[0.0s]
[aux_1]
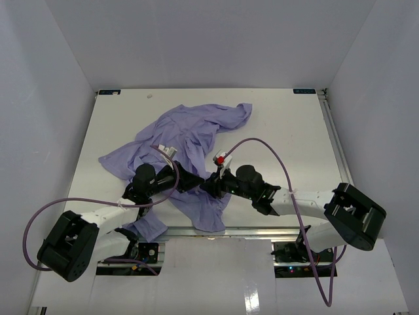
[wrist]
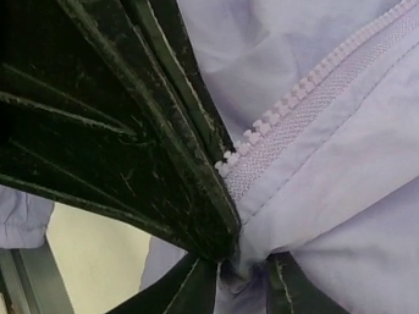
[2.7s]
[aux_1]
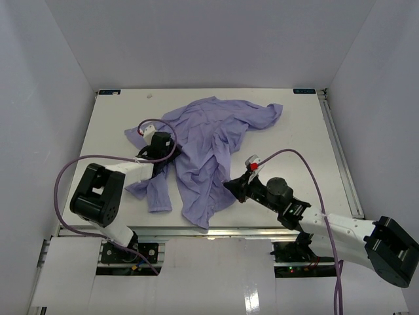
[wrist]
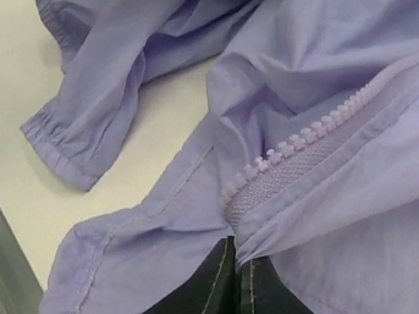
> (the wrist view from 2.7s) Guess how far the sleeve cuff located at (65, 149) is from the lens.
Approx. 0.374 metres.
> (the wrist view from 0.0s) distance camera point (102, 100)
Approx. 0.118 metres.
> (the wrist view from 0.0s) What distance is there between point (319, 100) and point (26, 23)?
Approx. 0.085 metres.
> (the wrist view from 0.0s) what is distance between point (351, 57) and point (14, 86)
Approx. 0.106 metres.
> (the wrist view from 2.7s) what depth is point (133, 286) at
Approx. 0.288 metres.
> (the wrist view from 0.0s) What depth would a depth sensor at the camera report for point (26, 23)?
Approx. 0.121 metres.
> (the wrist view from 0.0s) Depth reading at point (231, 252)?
Approx. 0.125 metres.
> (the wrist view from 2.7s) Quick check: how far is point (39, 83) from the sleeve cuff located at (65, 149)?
Approx. 0.117 metres.
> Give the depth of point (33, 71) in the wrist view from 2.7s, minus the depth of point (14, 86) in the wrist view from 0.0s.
0.352 metres.
